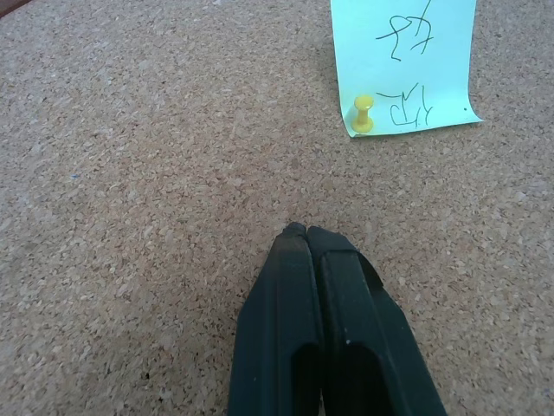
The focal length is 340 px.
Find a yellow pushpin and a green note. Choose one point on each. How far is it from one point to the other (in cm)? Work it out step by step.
Yellow pushpin: at (362, 125), depth ≈ 12.6 cm
Green note: at (402, 51), depth ≈ 12.7 cm
Offset in the image plane ≈ 3.2 cm
Depth offset = 12.7 - 12.6 = 0.1 cm
Total distance = √(offset in the image plane² + depth offset²) = √(3.2² + 0.1²) = 3.2 cm
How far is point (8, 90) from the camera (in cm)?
13.7
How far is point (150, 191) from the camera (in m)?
0.114
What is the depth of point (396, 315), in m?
0.066
